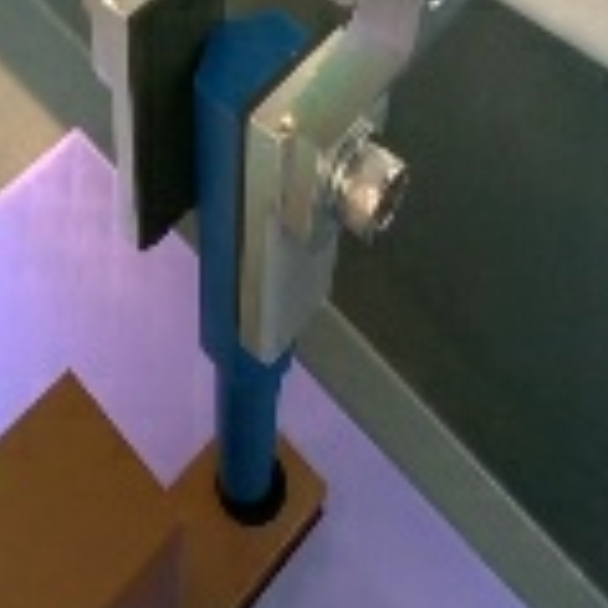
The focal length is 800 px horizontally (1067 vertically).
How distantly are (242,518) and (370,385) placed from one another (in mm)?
116

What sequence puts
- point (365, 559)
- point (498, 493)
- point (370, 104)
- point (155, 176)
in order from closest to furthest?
1. point (370, 104)
2. point (155, 176)
3. point (365, 559)
4. point (498, 493)

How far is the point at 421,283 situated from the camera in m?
0.303

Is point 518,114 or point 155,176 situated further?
point 518,114

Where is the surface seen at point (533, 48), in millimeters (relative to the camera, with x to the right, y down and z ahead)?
(68, -57, 260)

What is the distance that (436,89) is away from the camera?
281mm

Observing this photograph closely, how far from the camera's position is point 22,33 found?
36.8cm

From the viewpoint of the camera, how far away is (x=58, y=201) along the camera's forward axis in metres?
0.258

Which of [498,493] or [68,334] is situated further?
[498,493]

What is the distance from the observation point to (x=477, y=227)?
0.937 feet

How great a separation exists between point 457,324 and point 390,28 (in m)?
0.191

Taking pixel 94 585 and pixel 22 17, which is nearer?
pixel 94 585

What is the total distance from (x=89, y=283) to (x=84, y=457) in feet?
0.395

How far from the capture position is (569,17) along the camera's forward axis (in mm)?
73

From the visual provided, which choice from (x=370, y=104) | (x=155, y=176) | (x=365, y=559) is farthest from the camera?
(x=365, y=559)

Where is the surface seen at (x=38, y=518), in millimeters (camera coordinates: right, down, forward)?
(-43, 26, 124)

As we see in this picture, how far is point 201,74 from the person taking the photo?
0.454ft

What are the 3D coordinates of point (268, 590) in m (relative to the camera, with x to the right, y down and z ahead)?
(-0.010, 0.057, 0.210)

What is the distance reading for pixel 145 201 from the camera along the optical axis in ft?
0.480

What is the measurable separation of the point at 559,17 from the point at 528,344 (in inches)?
8.69

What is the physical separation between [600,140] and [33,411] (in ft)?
0.618

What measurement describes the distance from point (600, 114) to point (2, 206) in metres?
0.184

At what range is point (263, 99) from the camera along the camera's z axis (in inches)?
5.22
